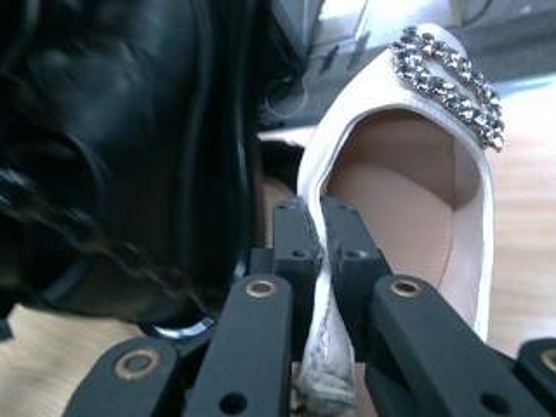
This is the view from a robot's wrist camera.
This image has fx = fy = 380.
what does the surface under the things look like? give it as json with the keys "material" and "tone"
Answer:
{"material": "wood-look", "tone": "light"}
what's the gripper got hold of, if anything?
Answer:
the edge of a white shoe
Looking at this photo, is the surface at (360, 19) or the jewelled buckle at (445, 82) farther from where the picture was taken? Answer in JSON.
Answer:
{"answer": "surface at (360, 19)"}
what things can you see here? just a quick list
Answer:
white jewelled shoe, shiny black item, gripper
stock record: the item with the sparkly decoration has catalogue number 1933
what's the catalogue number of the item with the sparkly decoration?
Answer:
1933
